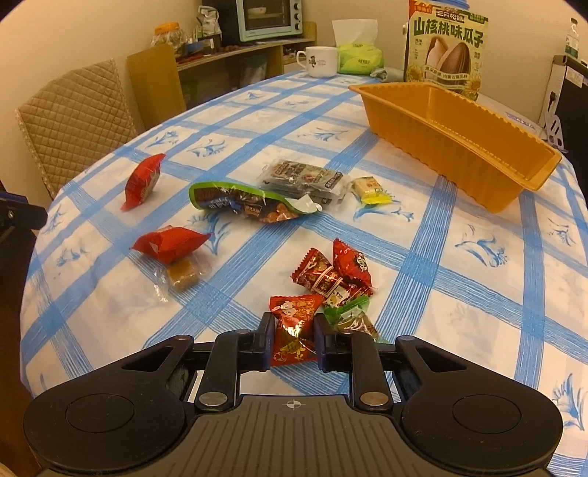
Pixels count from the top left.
<question>Camera distance of the spot at pixel (304, 346)?
[A] 132 millimetres
[B] 254 millimetres</question>
<answer>A</answer>
<question>Camera distance of the spot at pixel (306, 279)?
[A] 388 millimetres
[B] 183 millimetres</question>
<answer>B</answer>
<question>Camera distance of the spot at pixel (191, 359)?
[A] 146 millimetres
[B] 81 millimetres
[C] 44 millimetres
[D] 266 millimetres</question>
<answer>B</answer>
<question>Camera distance of the spot at pixel (182, 328)?
[A] 107 millimetres
[B] 175 millimetres
[C] 284 millimetres</question>
<answer>B</answer>
<question>Camera distance of the spot at pixel (355, 135)?
[A] 771 millimetres
[B] 163 millimetres
[C] 354 millimetres</question>
<answer>C</answer>
<question>Camera distance of the spot at pixel (476, 139)?
[A] 216 millimetres
[B] 346 millimetres</question>
<answer>B</answer>
<question>Quick one: depth of the spot at pixel (143, 97)?
[A] 543 millimetres
[B] 923 millimetres</question>
<answer>B</answer>
